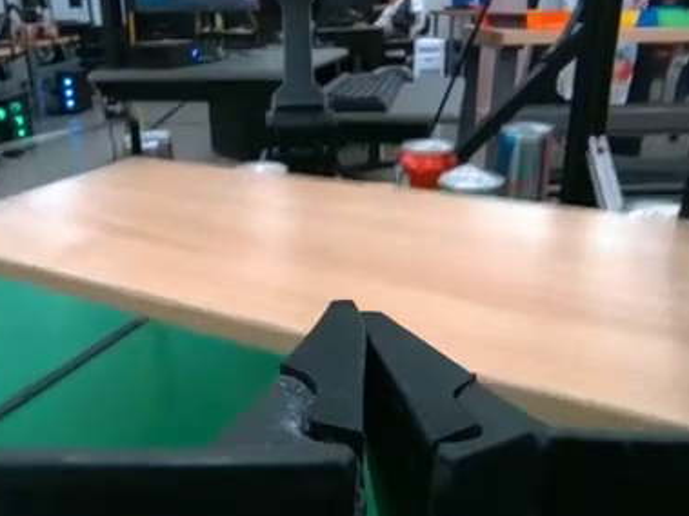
Input: I want to know how far point (0, 104) is from point (419, 327). [centimeters]
Output: Approx. 501.6 cm.
Input: Which is at less depth: point (415, 115) or point (419, 327)?
Output: Point (419, 327).
Input: Camera-wise, point (0, 104) or point (399, 119), which is closer?
Output: Point (399, 119).
